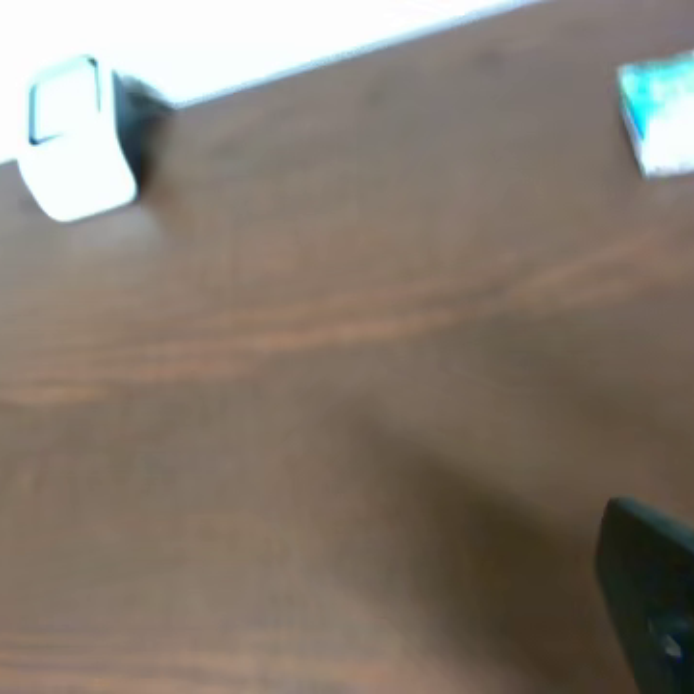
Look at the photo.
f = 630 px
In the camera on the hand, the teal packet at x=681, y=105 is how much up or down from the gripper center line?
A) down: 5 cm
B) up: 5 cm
B

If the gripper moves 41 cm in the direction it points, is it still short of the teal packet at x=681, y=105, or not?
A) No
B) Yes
A

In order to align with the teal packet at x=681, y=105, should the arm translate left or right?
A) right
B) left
A

